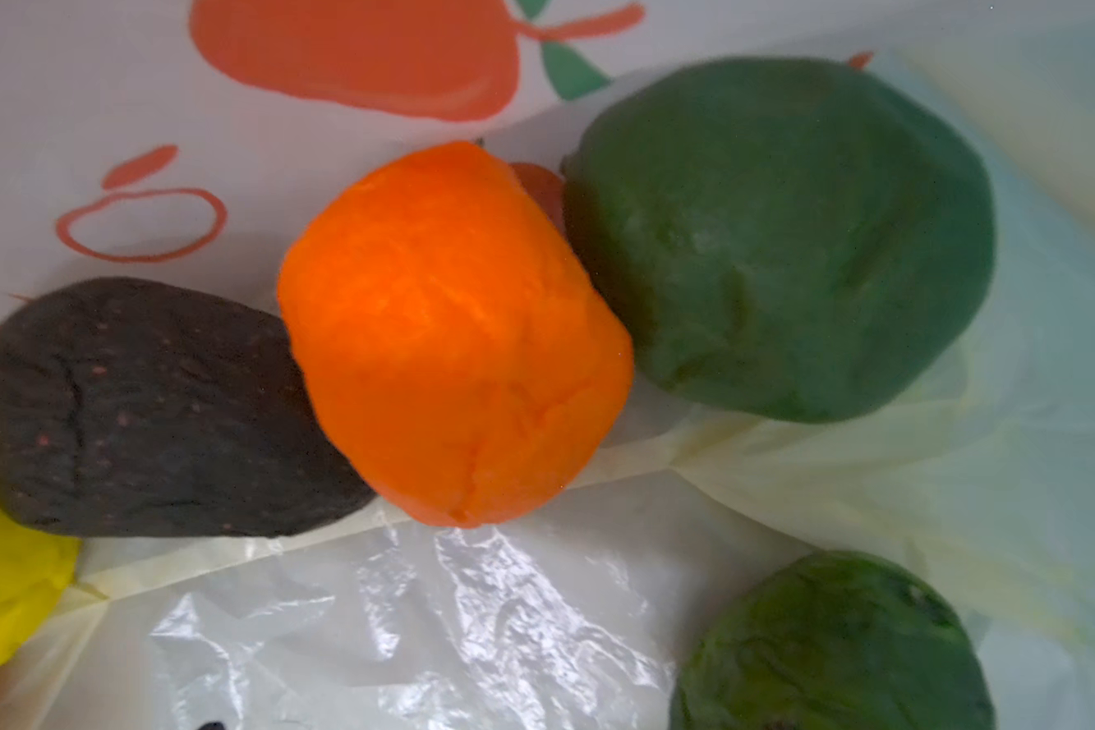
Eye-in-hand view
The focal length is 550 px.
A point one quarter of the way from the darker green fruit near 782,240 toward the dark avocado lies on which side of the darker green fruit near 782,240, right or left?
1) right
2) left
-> 2
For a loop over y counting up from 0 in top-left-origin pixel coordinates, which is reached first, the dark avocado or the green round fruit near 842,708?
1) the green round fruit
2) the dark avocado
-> 2
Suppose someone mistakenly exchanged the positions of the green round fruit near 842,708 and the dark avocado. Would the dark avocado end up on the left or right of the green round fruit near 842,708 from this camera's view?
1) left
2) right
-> 2
